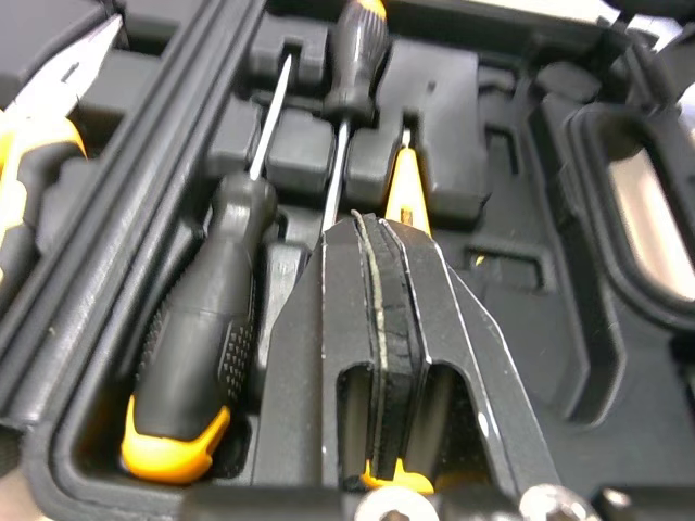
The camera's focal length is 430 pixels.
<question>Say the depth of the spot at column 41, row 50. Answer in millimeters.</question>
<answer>156 millimeters</answer>
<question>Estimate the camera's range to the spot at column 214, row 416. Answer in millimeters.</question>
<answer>98 millimeters</answer>
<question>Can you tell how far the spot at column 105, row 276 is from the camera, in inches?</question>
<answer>4.3 inches</answer>
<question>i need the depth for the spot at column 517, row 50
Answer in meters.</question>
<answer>0.222 meters</answer>
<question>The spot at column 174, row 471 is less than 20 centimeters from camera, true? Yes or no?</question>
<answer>yes</answer>
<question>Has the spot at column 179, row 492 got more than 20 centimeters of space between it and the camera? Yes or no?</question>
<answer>no</answer>
